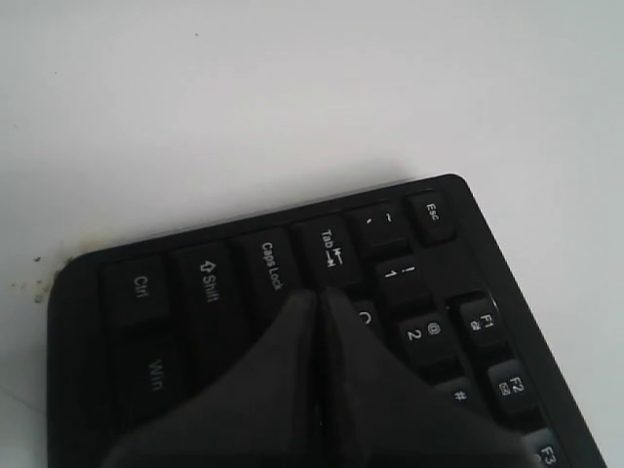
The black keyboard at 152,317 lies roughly 48 millimeters from the fingertips.
